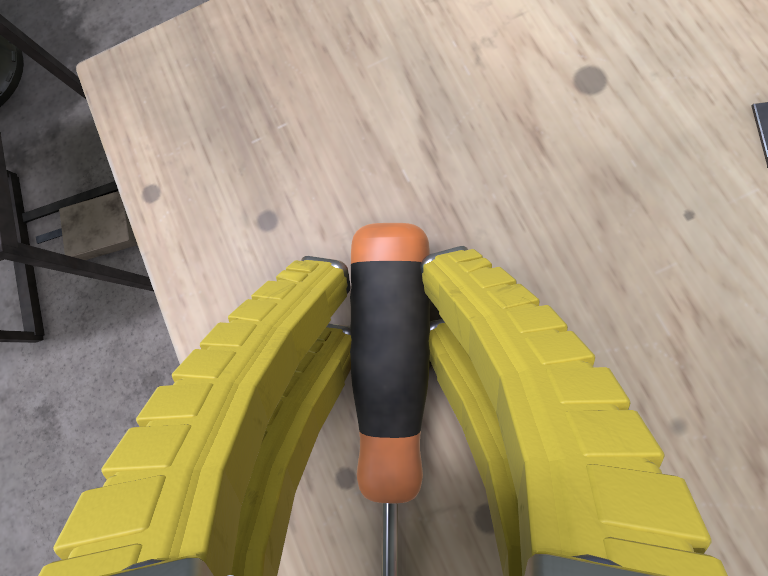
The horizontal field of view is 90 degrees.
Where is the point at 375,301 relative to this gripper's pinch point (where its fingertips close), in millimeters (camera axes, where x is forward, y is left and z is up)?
(-14, 4, 4)

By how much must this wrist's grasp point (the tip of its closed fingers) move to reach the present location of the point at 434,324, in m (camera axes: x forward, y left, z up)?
(0.002, -0.018, -0.006)

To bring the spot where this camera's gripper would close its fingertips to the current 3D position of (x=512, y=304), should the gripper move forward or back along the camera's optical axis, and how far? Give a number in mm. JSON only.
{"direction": "back", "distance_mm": 44}

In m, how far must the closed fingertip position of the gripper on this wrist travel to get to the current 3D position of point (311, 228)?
0.06

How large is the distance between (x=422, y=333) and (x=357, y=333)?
2.3 centimetres

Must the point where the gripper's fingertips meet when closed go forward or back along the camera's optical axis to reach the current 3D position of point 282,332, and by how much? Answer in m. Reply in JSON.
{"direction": "back", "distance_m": 0.043}

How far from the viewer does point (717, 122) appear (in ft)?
0.56

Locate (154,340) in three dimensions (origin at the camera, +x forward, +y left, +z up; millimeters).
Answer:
(1114, 668, -153)

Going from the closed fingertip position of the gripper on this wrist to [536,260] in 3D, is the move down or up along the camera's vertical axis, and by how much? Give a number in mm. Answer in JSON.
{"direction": "up", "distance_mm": 20}

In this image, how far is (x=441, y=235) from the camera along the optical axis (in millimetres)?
171

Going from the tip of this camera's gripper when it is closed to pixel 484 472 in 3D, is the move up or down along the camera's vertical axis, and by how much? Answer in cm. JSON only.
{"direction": "down", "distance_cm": 4.1}

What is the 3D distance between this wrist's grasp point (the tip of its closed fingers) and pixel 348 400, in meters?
0.05

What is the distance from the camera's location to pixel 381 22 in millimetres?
191

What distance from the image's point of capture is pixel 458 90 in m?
0.18

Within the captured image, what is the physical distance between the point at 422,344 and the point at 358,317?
0.03 metres

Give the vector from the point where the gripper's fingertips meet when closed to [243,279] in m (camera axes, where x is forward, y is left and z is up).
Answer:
(0.029, 0.066, 0.012)

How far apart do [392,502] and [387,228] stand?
96mm

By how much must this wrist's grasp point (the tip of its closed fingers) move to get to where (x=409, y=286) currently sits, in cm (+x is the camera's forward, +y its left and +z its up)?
(-1.4, -0.7, 0.9)

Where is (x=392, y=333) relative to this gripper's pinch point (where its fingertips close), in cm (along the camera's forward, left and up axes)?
(-1.5, -0.1, -0.7)

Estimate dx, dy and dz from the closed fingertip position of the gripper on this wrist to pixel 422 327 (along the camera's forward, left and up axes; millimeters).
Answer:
(-12, -12, -5)
